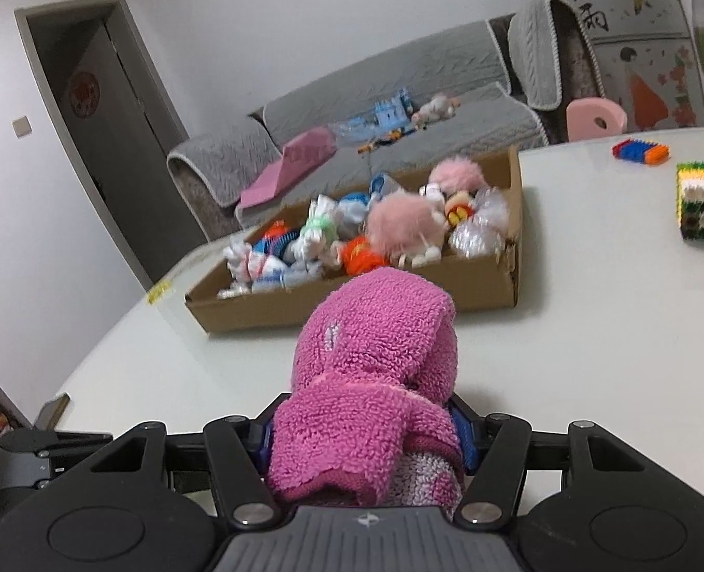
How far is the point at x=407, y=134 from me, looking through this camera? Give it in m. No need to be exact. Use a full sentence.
The range from the camera to the point at x=407, y=134 is 1.30 meters.
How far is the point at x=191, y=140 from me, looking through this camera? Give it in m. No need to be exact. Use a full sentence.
The range from the camera to the point at x=191, y=140 is 1.45 meters.
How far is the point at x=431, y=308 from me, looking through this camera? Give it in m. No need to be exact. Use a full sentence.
The range from the camera to the point at x=431, y=308 is 0.12 meters.
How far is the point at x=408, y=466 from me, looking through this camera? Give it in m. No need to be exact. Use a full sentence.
The range from the camera to the point at x=408, y=466 is 0.09 meters.
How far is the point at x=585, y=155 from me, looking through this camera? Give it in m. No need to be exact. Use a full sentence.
The range from the camera to the point at x=585, y=155 is 0.41 meters.
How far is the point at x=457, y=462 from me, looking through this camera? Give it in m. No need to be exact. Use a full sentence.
The range from the camera to the point at x=457, y=462 is 0.09 meters.
